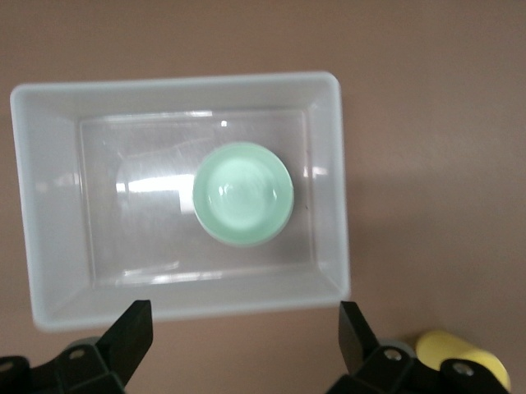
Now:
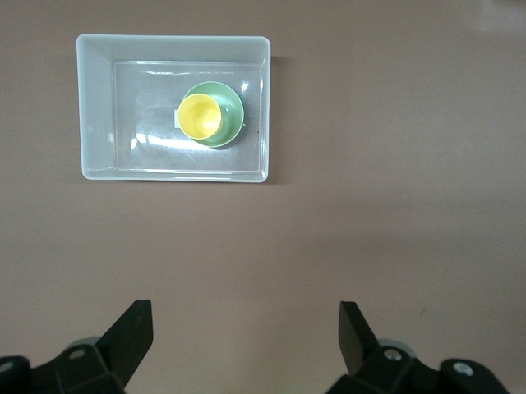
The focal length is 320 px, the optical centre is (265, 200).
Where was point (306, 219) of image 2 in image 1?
[385, 326]
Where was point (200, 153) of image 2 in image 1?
[223, 246]
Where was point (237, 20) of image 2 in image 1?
[264, 46]
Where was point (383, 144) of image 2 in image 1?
[482, 208]
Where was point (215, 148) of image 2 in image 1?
[245, 237]
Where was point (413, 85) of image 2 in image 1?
[515, 123]
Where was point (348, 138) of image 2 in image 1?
[435, 204]
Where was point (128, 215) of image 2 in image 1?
hidden
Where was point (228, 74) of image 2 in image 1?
[255, 125]
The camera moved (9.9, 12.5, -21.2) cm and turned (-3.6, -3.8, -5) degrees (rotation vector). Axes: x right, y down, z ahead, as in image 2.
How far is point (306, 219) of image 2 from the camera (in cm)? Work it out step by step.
Same point in image 1: (385, 326)
Lens distortion: small
Corrected for the turn = (385, 326) rotated by (3.6, 3.8, 5) degrees = (396, 317)
Disparity in y = 317 - 219 = 98 px
Pixels from centre = 317 - 200 = 117 px
Depth = (focal length * move down - pixels from centre * move ahead) / disparity = (320 * 12.5 - 117 * (-21.2)) / 98 = (4000 - (-2480.4)) / 98 = 6480.4 / 98 = 66.1 cm
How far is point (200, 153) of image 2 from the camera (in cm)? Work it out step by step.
Same point in image 1: (223, 246)
Lens distortion: small
Corrected for the turn = (223, 246) rotated by (3.6, 3.8, 5) degrees = (242, 223)
Disparity in y = 223 - 153 = 70 px
Pixels from centre = 223 - 200 = 23 px
Depth = (focal length * move down - pixels from centre * move ahead) / disparity = (320 * 12.5 - 23 * (-21.2)) / 70 = (4000 - (-487.6)) / 70 = 4487.6 / 70 = 64.1 cm
